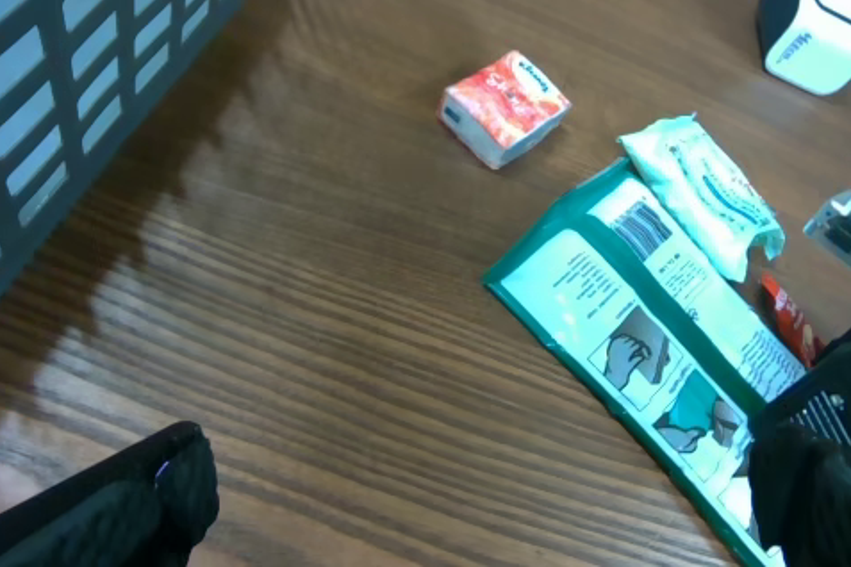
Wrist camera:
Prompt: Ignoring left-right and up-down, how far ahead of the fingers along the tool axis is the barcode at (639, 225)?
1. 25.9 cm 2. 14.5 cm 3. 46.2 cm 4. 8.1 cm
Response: 1. 25.9 cm

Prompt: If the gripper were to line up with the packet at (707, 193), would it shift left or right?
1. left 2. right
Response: 2. right

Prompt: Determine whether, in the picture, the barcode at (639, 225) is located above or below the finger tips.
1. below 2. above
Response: 2. above

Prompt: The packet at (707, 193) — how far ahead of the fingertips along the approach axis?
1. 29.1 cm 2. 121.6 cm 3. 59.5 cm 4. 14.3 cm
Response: 1. 29.1 cm

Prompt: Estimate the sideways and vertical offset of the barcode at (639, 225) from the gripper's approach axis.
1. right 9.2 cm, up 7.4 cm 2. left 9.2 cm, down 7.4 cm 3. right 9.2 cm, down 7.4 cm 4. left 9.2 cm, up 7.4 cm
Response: 3. right 9.2 cm, down 7.4 cm

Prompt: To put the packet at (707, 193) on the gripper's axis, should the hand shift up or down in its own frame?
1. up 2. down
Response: 2. down

